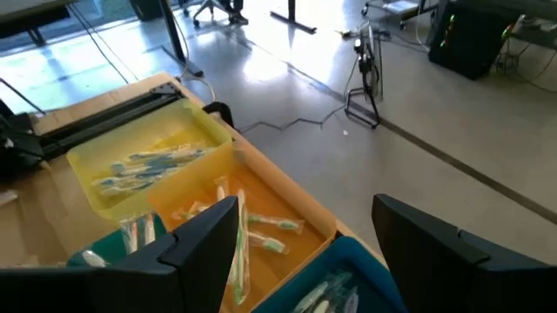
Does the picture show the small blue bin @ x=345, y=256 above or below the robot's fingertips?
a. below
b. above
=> a
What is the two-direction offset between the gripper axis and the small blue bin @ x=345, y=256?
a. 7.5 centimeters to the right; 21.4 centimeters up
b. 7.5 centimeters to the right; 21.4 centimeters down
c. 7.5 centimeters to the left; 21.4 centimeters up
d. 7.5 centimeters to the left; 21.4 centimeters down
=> b
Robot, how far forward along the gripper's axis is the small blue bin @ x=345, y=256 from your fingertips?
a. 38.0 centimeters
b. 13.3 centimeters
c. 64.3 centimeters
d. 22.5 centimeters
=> d
